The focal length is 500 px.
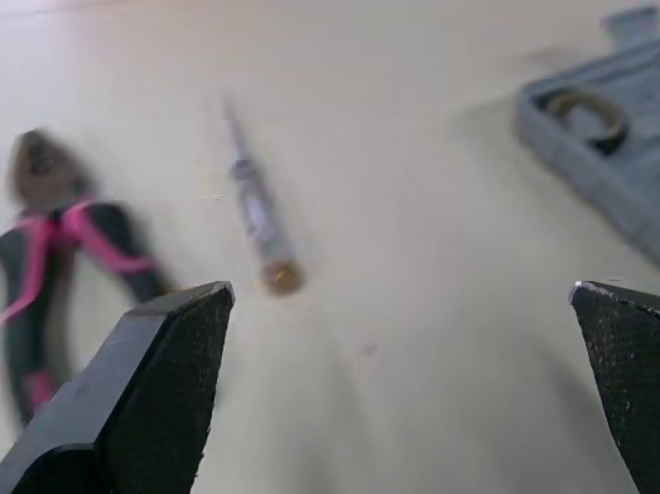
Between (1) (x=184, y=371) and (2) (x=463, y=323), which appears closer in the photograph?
(1) (x=184, y=371)

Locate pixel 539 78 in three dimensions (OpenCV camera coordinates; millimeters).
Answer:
(107, -86, 248)

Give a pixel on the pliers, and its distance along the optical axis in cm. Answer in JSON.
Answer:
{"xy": [48, 231], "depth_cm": 19.0}

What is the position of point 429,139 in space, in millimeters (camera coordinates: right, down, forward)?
(49, -53, 243)

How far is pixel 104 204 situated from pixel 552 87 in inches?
8.61

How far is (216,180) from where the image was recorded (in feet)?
0.74

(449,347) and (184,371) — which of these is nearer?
(184,371)

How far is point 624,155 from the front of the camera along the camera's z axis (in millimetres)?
229

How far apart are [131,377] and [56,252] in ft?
0.48

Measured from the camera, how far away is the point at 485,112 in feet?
0.83

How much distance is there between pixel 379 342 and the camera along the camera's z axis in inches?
7.00

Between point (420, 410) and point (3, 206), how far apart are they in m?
0.19

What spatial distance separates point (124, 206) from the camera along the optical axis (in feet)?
0.70

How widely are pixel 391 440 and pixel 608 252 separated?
12.1 centimetres

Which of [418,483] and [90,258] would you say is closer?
[418,483]

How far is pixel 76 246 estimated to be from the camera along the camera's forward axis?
19.5 centimetres

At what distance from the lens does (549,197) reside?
0.22 m

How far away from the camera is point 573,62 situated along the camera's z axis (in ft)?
0.94
